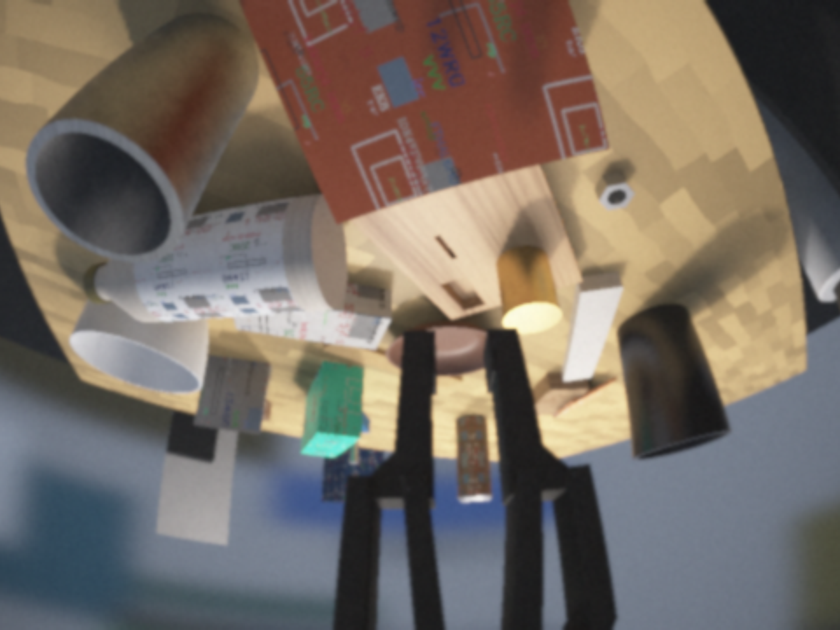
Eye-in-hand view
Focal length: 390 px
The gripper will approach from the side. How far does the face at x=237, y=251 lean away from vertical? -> 31°
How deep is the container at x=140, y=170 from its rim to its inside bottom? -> 8.2 cm
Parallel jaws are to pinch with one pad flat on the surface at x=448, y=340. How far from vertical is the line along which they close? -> 0°
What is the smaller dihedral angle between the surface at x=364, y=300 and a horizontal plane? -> 90°
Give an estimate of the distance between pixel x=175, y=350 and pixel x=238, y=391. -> 13.2 cm
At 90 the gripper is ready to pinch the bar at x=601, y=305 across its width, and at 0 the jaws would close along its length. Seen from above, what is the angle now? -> 77°
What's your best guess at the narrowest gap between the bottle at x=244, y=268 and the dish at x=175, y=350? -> 1.2 cm
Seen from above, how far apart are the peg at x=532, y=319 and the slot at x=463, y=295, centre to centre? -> 5.0 cm
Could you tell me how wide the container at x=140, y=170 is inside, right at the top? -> 5.5 cm
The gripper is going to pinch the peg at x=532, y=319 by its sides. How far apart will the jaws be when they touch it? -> 3.4 cm
